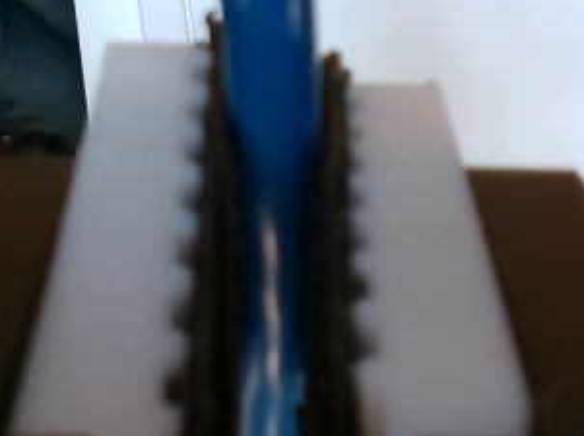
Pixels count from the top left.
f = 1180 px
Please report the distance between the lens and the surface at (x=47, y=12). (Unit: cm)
roughly 176 centimetres
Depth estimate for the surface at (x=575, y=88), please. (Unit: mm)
roughly 1677 millimetres
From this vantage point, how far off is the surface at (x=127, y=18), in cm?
roughly 178 centimetres
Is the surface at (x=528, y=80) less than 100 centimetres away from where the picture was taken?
no
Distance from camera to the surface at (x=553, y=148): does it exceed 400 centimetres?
no
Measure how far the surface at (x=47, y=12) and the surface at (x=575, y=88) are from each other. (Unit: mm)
roughly 786 millimetres
